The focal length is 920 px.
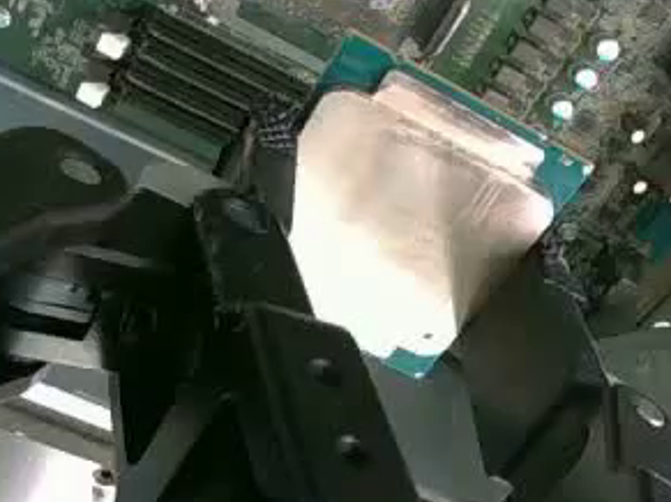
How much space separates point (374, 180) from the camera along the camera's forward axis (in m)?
0.143

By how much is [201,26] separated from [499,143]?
20.0cm

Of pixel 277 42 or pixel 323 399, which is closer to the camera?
pixel 323 399

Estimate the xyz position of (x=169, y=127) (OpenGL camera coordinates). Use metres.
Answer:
(-0.062, 0.046, -0.344)

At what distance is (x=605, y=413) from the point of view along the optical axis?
0.120 metres

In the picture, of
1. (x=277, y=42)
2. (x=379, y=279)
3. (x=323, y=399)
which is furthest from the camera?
(x=277, y=42)

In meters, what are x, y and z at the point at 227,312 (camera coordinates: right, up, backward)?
(-0.011, -0.006, -0.093)

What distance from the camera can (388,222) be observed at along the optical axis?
0.146 m

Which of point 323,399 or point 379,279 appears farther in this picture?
point 379,279

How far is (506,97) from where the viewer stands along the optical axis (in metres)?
0.332

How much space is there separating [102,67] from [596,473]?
0.819 ft

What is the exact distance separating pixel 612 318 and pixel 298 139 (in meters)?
0.257

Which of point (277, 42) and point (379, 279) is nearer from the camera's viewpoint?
point (379, 279)

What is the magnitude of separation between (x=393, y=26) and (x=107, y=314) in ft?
0.761

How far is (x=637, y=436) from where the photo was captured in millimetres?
115

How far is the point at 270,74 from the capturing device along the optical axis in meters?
0.332

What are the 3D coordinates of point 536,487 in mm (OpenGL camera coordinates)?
(26, -31, -118)

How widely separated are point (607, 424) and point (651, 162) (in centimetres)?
25.1

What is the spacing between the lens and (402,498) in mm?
76

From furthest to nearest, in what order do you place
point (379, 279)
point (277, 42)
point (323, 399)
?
point (277, 42) > point (379, 279) > point (323, 399)

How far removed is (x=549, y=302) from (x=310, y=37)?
0.668ft

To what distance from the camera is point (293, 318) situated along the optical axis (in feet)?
0.299

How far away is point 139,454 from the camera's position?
10.4 cm
